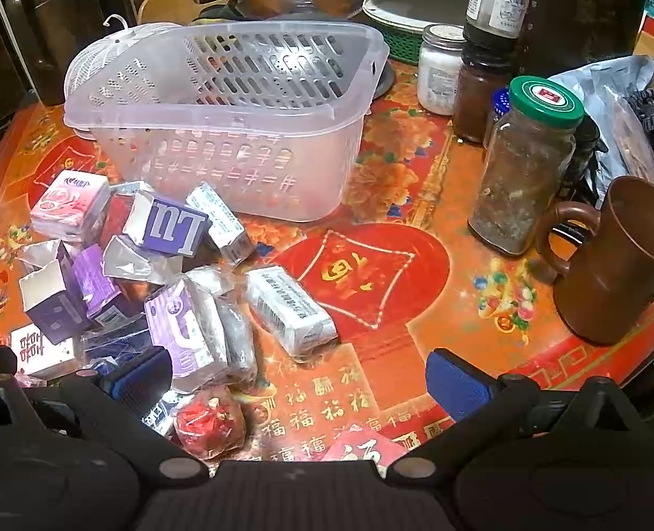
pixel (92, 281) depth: 27.3 centimeters
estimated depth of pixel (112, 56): 41.6 centimeters
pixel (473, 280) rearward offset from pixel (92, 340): 5.9 centimeters
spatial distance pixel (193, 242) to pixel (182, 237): 1.1 centimeters
